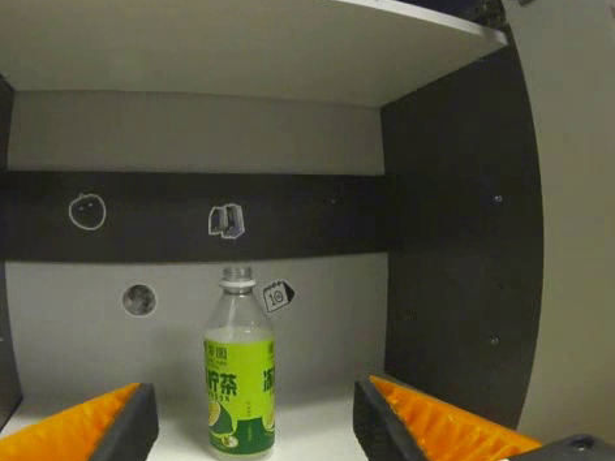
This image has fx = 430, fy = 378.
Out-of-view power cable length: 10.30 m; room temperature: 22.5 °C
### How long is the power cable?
The power cable is 10.30 m long.

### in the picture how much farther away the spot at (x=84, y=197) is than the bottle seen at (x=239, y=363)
91 mm

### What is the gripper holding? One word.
Nothing

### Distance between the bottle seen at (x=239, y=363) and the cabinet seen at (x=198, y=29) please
338 mm

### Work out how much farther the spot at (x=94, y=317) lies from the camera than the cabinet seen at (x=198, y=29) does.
116 mm

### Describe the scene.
A clear plastic bottle with a bright green label stands inside a shelf unit with a pale back, a dark horizontal band and a dark side panel. A few small stickers are on the back, including one showing the number 10. Two orange and black gripper fingers reach in from the bottom corners.

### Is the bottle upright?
Yes, it's standing upright.

